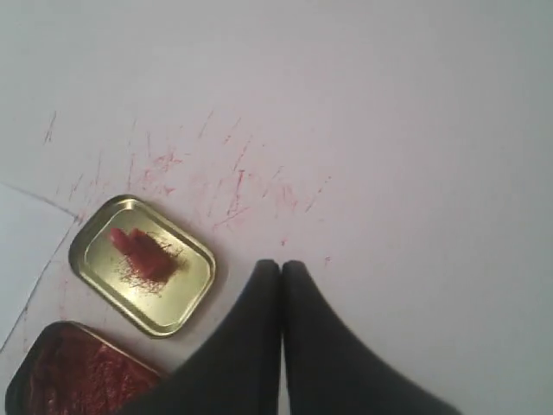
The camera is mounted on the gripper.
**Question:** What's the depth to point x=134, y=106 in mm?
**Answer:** 443 mm

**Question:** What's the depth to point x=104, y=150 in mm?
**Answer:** 426 mm

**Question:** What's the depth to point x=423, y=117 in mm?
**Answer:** 390 mm

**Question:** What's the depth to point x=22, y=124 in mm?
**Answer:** 456 mm

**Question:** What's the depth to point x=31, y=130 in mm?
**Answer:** 451 mm

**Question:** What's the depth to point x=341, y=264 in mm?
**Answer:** 346 mm

